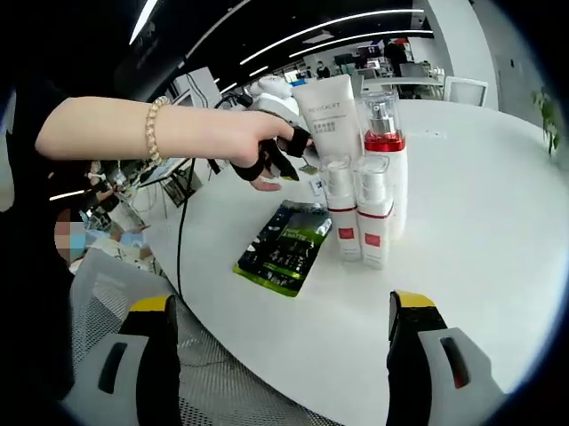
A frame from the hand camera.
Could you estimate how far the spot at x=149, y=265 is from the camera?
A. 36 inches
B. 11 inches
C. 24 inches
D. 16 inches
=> C.
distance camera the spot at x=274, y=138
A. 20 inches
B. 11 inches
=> B.
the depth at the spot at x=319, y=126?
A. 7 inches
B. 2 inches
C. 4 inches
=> A.
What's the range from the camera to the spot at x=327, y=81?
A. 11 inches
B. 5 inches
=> B.
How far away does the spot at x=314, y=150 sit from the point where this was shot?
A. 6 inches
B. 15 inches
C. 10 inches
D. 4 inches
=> C.
